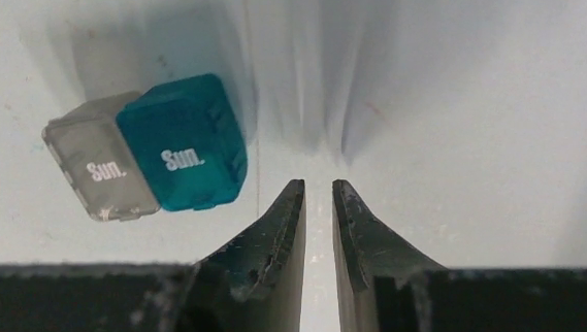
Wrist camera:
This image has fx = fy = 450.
Of pixel (71, 319) and pixel (299, 100), which lies nearer to the camera? -> pixel (71, 319)
Say which is nearer to the lens: pixel (231, 259) or pixel (316, 230). -> pixel (231, 259)
Tell me the distance between the camera and pixel (564, 189). Report lengths in cm. Just the number. -> 14.7
Need the farther of pixel (454, 201) and pixel (340, 14) from the camera. -> pixel (454, 201)
How far off is pixel (454, 201) from pixel (316, 230) in cm? Just the number. -> 5.4
Please estimate how far pixel (340, 14) lies from pixel (71, 319). Report lengths in cm. Just the number. -> 11.5
Give me the direct distance from pixel (231, 259) to pixel (564, 189). Report lengths in cm. Just the number. -> 12.2
